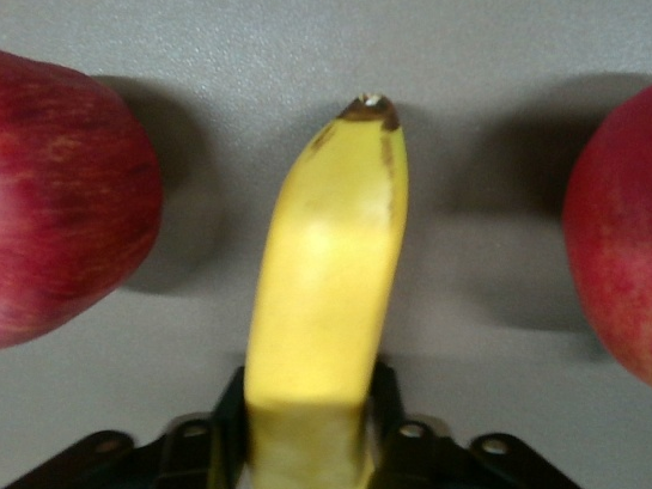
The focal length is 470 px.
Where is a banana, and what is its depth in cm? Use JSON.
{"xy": [335, 234], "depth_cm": 10.9}
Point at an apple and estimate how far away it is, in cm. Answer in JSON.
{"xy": [59, 181], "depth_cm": 9.2}
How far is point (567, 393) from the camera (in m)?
0.154
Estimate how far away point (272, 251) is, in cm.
11.6
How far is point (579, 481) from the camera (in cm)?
16.2
